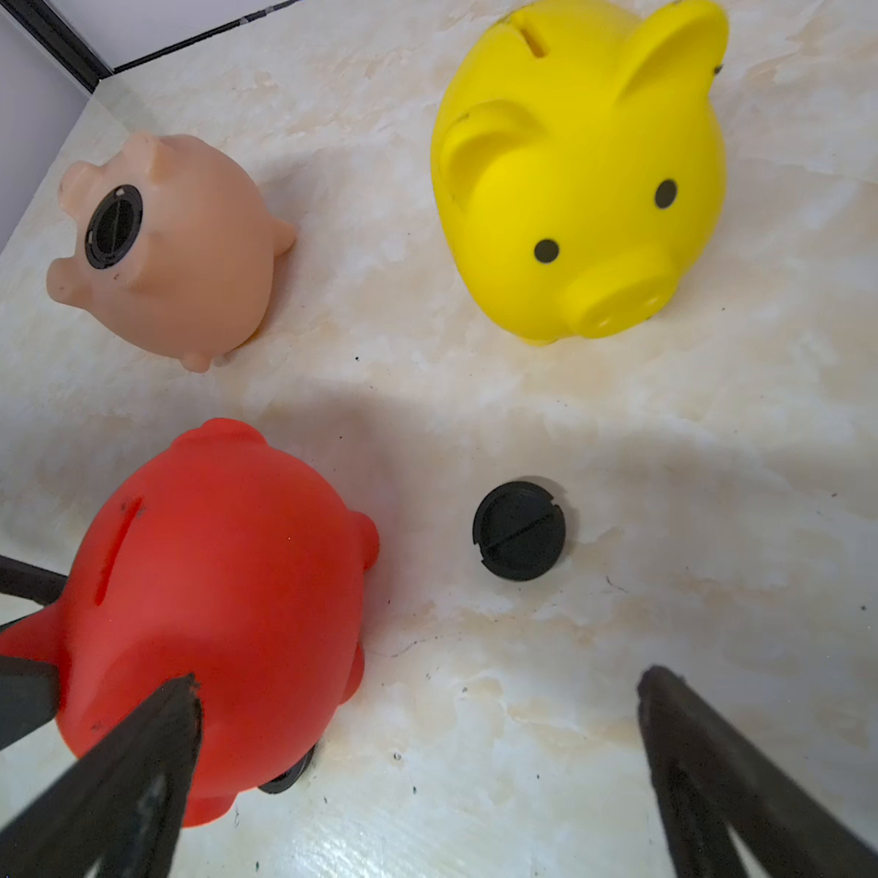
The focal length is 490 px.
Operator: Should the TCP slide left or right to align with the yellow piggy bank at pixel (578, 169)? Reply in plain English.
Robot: To grasp the yellow piggy bank at pixel (578, 169), the jaws have to slide right.
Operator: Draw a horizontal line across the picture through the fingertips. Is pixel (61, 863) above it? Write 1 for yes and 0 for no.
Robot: 0.
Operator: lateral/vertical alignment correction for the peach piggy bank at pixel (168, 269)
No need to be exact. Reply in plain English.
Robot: The alignment correction needed for the peach piggy bank at pixel (168, 269) in the gripper's frame is 124 mm to the left and 42 mm up.
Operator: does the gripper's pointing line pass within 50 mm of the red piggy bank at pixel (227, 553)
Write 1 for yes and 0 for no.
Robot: 0
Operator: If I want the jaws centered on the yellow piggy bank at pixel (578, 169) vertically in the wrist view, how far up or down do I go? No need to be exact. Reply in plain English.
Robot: In the eye-in-hand camera, the up/down gap between the gripper's aim and the yellow piggy bank at pixel (578, 169) is 85 mm up.
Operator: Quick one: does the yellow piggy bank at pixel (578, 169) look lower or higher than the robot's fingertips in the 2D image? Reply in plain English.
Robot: The yellow piggy bank at pixel (578, 169) is higher in the 2D image.
